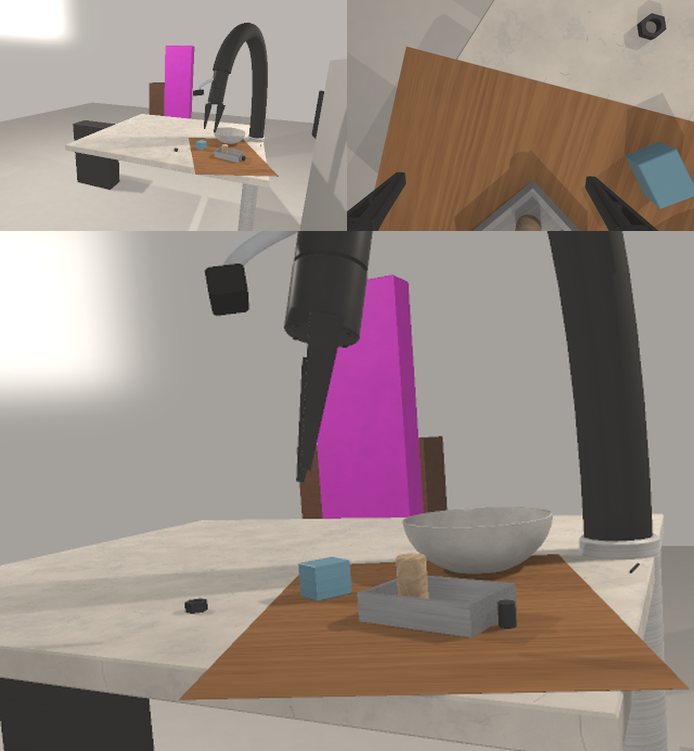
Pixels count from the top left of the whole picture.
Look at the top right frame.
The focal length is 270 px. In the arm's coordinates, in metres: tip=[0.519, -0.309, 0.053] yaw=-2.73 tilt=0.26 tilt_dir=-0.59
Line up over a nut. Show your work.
Nut: at (658, 24)
Going straight down, the gripper lands at: (514, 140)
Error right in the picture ~ 0.127 m
Error up in the picture ~ 0.113 m
Picture right, in the arm's axes = (cos(yaw), sin(yaw)) = (cos(-2.73), sin(-2.73)) = (-0.916, -0.400)
Picture up, in the arm's axes = (-sin(yaw), cos(yaw)) = (0.400, -0.916)
Move = error right * picture right + error up * picture up = 0.127 * (-0.916, -0.400) + 0.113 * (0.400, -0.916) = (-0.071, -0.154) m
Target = tip + move = (0.519, -0.309) + (-0.071, -0.154) = (0.448, -0.463) m
Length of the move = sqrt((-0.071)**2 + (-0.154)**2) = 0.170 m
Lined up to begin with (within 0.02 m)? 0.170 >= 0.02, so no
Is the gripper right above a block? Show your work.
Block: at (662, 174)
Going straight down, the gripper lands at: (514, 140)
Error right in the picture ~ 0.125 m
Error up in the picture ~ -0.018 m
Picture right, in the arm's axes = (cos(yaw), sin(yaw)) = (cos(-2.73), sin(-2.73)) = (-0.916, -0.400)
Picture up, in the arm's axes = (-sin(yaw), cos(yaw)) = (0.400, -0.916)
Move = error right * picture right + error up * picture up = 0.125 * (-0.916, -0.400) + (-0.018) * (0.400, -0.916) = (-0.122, -0.034) m
Target = tip + move = (0.519, -0.309) + (-0.122, -0.034) = (0.397, -0.343) m
Length of the move = sqrt((-0.122)**2 + (-0.034)**2) = 0.127 m
Lined up (within 0.02 m)? 0.127 >= 0.02, so no
